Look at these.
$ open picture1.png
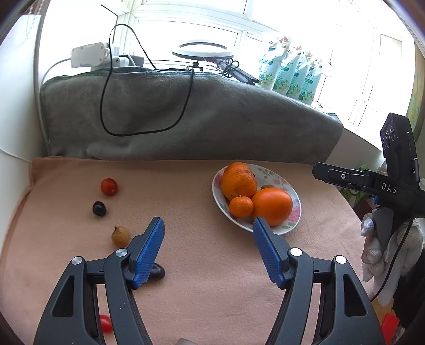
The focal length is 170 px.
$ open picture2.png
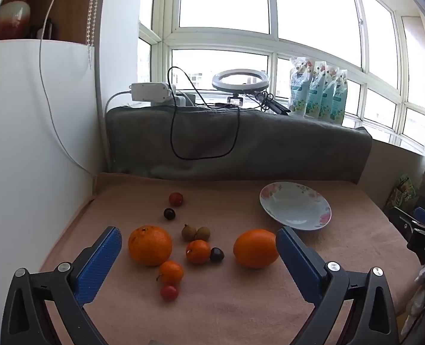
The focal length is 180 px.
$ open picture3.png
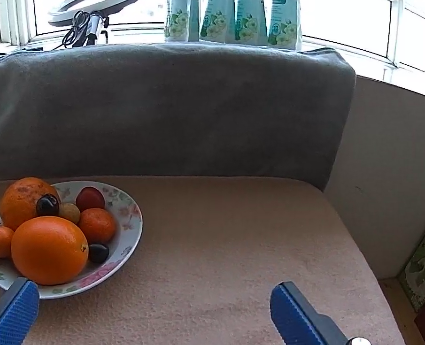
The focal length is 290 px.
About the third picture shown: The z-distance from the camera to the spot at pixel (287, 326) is 3.7 inches.
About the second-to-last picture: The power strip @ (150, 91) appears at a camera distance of 16.2 inches.
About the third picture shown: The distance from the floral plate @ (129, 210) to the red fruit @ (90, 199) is 1.8 inches.
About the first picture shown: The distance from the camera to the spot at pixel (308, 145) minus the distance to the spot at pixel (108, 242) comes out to 9.2 inches.
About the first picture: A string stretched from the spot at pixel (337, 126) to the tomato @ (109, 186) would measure 24.4 inches.
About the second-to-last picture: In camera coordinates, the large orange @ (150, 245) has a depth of 9.7 inches.
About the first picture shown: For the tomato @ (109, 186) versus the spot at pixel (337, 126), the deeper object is the spot at pixel (337, 126).
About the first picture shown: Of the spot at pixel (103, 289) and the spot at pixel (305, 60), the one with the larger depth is the spot at pixel (305, 60).
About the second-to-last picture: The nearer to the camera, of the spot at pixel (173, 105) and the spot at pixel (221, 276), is the spot at pixel (221, 276).
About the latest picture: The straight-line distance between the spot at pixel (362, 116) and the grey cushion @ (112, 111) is 13.7 inches.
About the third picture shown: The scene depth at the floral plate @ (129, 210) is 12.0 inches.
